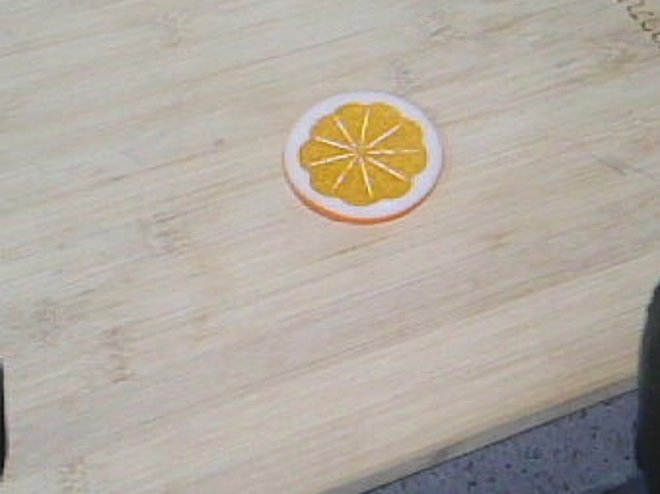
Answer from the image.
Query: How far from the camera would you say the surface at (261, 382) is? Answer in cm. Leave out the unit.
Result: 30.2
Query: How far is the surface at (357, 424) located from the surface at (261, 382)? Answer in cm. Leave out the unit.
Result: 3.3
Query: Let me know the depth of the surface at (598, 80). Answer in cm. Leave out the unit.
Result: 36.5
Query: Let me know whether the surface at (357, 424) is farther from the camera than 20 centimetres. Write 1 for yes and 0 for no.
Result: 1
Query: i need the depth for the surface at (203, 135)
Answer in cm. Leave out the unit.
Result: 35.4
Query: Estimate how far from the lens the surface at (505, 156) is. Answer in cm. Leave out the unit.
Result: 34.6
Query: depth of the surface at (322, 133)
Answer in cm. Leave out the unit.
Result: 34.9
